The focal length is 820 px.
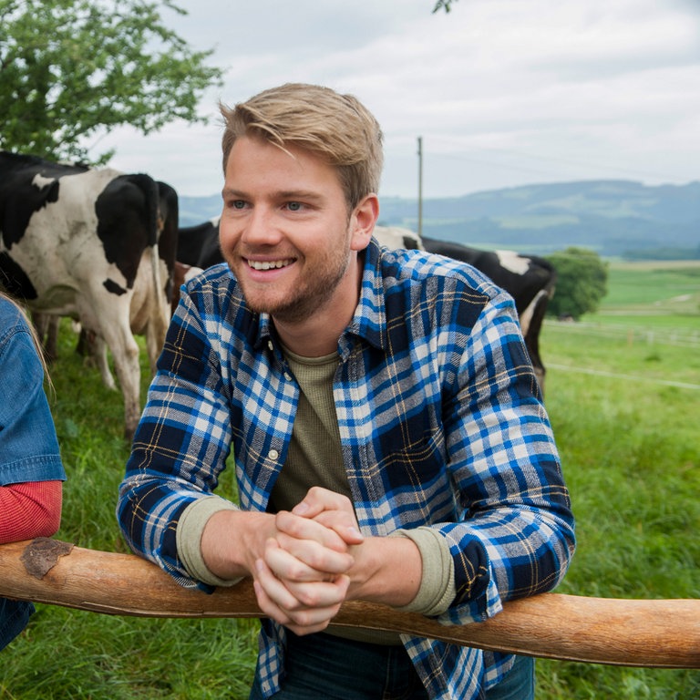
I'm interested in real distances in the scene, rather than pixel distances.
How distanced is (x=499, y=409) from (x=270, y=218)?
2.08 feet

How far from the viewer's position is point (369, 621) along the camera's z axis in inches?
62.4

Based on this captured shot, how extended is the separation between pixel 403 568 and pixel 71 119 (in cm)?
868

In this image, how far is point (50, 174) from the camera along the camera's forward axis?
6836 millimetres

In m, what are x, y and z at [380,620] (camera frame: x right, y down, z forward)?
(0.06, 0.52, 1.57)

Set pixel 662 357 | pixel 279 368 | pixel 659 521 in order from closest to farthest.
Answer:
1. pixel 279 368
2. pixel 659 521
3. pixel 662 357

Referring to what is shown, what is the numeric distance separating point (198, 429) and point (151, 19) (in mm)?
9006

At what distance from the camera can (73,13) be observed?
9.34 metres

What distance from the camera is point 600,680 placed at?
3.48m

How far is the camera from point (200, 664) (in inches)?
120

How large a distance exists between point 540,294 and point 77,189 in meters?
5.36

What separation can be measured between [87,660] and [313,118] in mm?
2202

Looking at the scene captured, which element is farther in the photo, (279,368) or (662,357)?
(662,357)

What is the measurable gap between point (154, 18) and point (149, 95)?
0.98 metres

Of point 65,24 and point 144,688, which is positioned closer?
point 144,688

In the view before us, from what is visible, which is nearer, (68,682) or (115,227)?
(68,682)

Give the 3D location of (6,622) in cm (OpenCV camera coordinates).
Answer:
(-80, 64, 191)

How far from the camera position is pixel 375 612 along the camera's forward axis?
156cm

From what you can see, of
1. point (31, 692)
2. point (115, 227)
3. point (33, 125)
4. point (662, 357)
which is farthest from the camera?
point (662, 357)

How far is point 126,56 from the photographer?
9.45 meters

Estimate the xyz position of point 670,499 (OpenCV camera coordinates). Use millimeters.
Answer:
(2329, 1090, 5941)

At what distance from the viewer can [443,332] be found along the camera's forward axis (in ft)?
5.95

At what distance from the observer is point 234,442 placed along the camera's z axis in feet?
6.74
